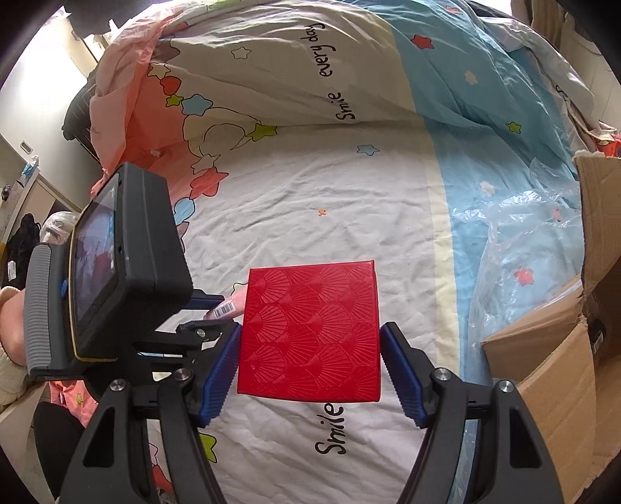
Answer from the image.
| the point at <166, 142> depth from viewpoint (centimetres) | 42.5 |
| closer: the point at <213, 164> or the point at <403, 194> | point at <403, 194> |
| est. distance the point at <367, 387> to the point at <403, 194> (centimetres) | 27.6 |
| depth of the point at <352, 320> (centimetres) | 10.6 |
